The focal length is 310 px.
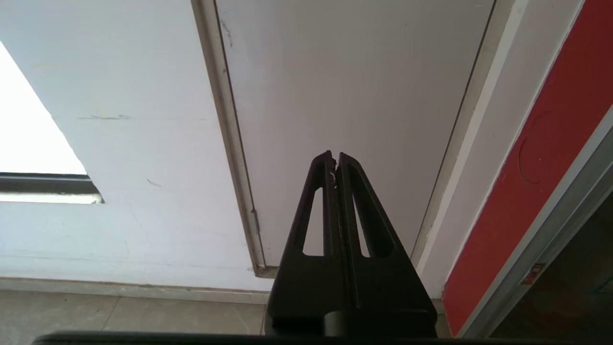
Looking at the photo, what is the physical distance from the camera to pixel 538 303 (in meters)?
0.742

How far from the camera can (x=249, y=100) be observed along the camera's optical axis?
67.8 cm

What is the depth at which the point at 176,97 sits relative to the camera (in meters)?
0.651

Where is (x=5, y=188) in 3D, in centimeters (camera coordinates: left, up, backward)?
(92.5, -4.3, -94.0)

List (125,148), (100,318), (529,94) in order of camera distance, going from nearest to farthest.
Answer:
(529,94), (125,148), (100,318)

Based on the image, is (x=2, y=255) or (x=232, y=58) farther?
(x=2, y=255)

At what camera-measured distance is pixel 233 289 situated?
1.145 metres

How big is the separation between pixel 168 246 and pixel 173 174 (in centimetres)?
32.8

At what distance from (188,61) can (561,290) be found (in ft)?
3.115

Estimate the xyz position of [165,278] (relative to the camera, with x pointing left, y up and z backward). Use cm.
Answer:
(52.3, -38.1, -113.5)

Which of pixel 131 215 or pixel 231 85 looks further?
pixel 131 215

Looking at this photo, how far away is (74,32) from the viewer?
578mm

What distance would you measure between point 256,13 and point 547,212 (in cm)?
63.6

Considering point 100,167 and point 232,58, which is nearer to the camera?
point 232,58

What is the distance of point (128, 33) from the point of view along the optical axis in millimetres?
573

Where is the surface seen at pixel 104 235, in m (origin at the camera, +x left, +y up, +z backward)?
(0.658, -0.197, -0.995)

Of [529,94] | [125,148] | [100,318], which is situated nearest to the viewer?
[529,94]

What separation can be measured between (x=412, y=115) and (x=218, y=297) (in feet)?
3.096

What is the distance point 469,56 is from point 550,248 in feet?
1.337

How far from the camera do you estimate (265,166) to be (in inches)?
31.27

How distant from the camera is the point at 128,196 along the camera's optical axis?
0.860m

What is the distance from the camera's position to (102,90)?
25.67 inches

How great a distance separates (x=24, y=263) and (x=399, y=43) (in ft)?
4.947
